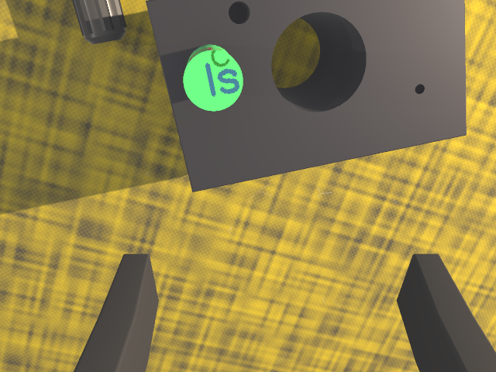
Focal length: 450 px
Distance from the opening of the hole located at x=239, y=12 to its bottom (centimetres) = 1.0 cm
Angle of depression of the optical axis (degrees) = 69 deg
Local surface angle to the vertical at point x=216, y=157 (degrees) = 90 deg
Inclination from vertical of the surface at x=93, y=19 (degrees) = 81 deg
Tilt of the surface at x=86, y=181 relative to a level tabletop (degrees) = 0 deg
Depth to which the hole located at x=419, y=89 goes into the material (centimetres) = 0.4 cm
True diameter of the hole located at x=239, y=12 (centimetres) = 0.8 cm
